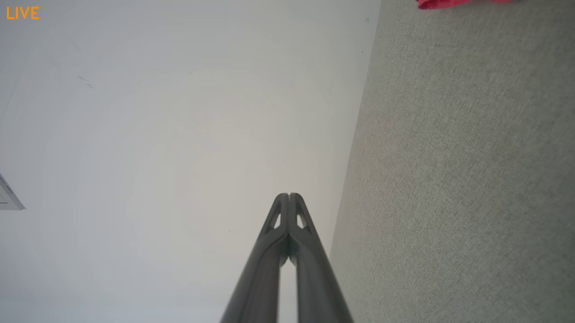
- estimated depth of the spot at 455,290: 0.157 m.
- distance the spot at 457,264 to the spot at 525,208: 0.066 m.
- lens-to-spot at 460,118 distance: 0.151 m.
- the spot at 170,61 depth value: 0.534 m.
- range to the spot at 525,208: 0.111 m.
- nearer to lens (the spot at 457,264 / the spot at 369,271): The spot at 457,264.
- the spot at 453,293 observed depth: 0.159 m.
